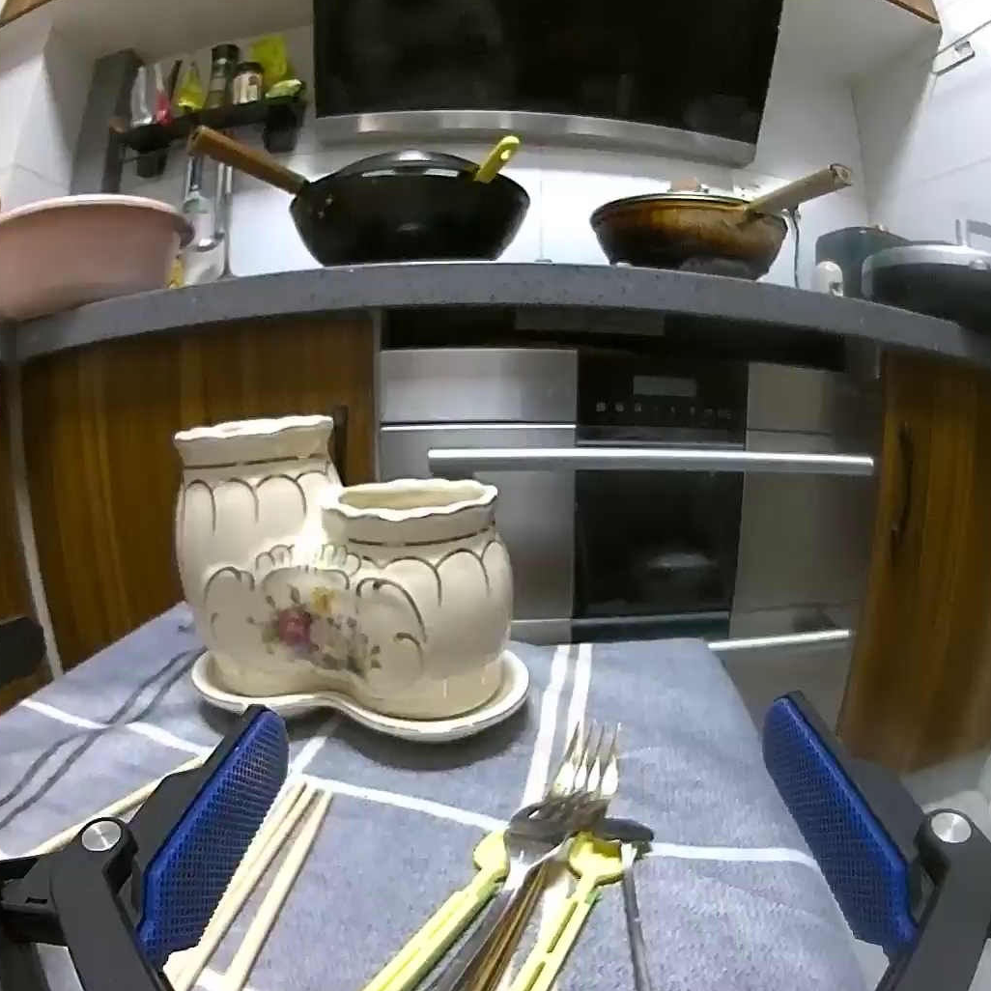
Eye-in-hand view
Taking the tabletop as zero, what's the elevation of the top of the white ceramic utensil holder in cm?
14.8 centimetres.
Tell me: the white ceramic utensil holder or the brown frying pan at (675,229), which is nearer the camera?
The white ceramic utensil holder.
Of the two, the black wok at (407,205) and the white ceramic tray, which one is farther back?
The black wok.
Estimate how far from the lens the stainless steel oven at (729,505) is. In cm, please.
63.8 centimetres.
